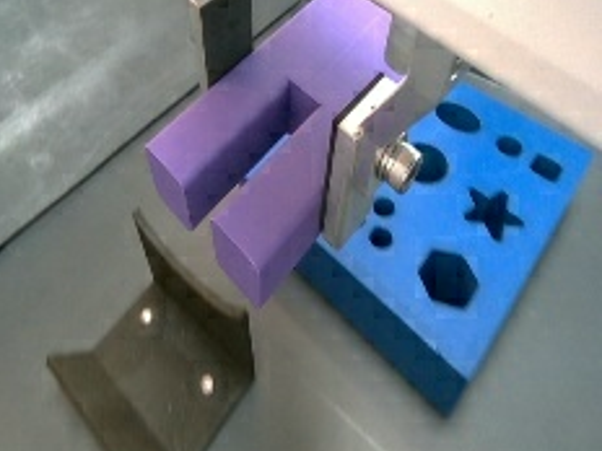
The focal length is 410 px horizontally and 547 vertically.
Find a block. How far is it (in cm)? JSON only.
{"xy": [432, 276], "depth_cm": 33.2}
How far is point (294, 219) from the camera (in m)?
0.121
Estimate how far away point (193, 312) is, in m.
0.337
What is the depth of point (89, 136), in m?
0.461
